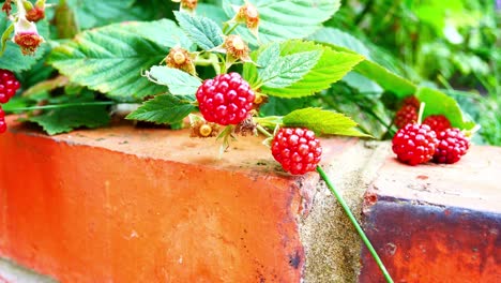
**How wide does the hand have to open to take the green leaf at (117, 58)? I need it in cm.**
about 2.7 cm

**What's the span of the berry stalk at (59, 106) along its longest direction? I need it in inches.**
about 1.5 in

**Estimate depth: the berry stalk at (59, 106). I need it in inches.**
about 11.5 in

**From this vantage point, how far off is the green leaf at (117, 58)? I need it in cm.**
about 29.6 cm

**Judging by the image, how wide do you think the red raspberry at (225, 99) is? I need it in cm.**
about 1.6 cm

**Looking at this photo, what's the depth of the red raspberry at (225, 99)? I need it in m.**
about 0.232 m

